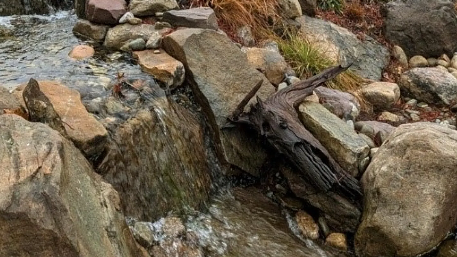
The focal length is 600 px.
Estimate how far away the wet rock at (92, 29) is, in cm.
619.9
